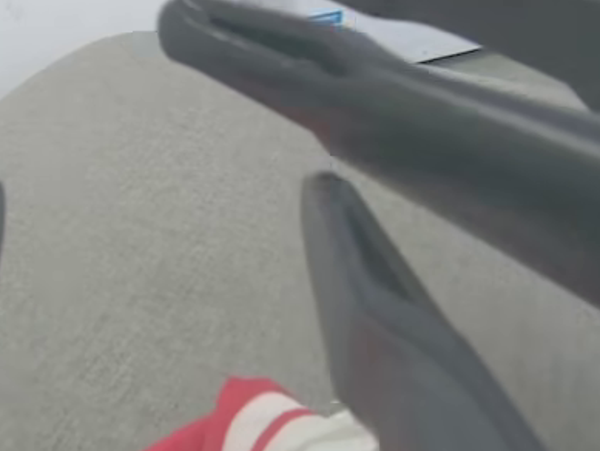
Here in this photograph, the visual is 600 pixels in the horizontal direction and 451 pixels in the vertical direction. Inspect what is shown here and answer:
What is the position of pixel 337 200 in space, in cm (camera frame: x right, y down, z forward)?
(0.5, -0.3, 10.0)

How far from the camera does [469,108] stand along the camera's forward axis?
0.103 meters

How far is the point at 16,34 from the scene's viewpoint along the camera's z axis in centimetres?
69.3

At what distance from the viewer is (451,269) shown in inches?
14.55

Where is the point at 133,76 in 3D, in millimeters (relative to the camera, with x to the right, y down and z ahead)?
(-121, -108, 533)

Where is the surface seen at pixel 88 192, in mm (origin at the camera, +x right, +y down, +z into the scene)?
(-117, -18, 409)

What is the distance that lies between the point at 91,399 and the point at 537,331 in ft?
0.623

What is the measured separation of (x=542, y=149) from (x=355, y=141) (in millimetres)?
25

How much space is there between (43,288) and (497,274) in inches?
8.29

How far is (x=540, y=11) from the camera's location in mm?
149

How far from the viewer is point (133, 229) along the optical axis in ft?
1.246

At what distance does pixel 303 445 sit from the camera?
21.3cm

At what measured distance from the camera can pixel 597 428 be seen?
12.25 inches

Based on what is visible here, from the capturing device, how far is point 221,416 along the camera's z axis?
22.9 cm

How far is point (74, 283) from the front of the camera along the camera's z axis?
0.345 meters
